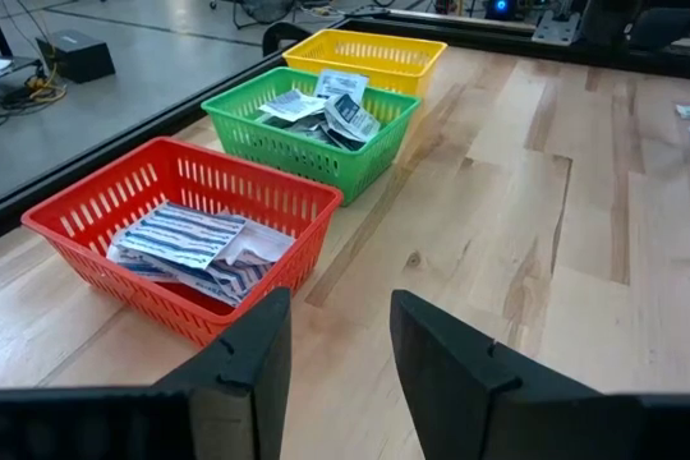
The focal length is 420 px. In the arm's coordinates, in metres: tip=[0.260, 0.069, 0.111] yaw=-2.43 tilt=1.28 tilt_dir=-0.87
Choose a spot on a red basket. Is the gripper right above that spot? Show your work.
Red basket: at (173, 171)
Going straight down, the gripper lands: below the picture
Error right in the picture ≈ -0.108 m
Error up in the picture ≈ 0.196 m
Picture right, in the arm's axes = (cos(yaw), sin(yaw)) = (cos(-2.43), sin(-2.43)) = (-0.757, -0.653)
Picture up, in the arm's axes = (-sin(yaw), cos(yaw)) = (0.653, -0.757)
Move = error right × picture right + error up × picture up = -0.108 × (-0.757, -0.653) + 0.196 × (0.653, -0.757) = (0.210, -0.078) m
New position = tip + move = (0.260, 0.069) + (0.210, -0.078) = (0.470, -0.009) m
Distance to move = √(0.210² + (-0.078)²) = 0.224 m
Lined up (within 0.02 m)? 0.224 ≥ 0.02, so no
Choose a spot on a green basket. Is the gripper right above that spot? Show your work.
Green basket: at (258, 142)
Going straight down, the gripper lands: below the picture
Error right in the picture ≈ -0.048 m
Error up in the picture ≈ 0.234 m
Picture right, in the arm's axes = (cos(yaw), sin(yaw)) = (cos(-2.43), sin(-2.43)) = (-0.757, -0.653)
Picture up, in the arm's axes = (-sin(yaw), cos(yaw)) = (0.653, -0.757)
Move = error right × picture right + error up × picture up = -0.048 × (-0.757, -0.653) + 0.234 × (0.653, -0.757) = (0.189, -0.146) m
New position = tip + move = (0.260, 0.069) + (0.189, -0.146) = (0.449, -0.077) m
Distance to move = √(0.189² + (-0.146)²) = 0.239 m
Lined up (within 0.02 m)? 0.239 ≥ 0.02, so no
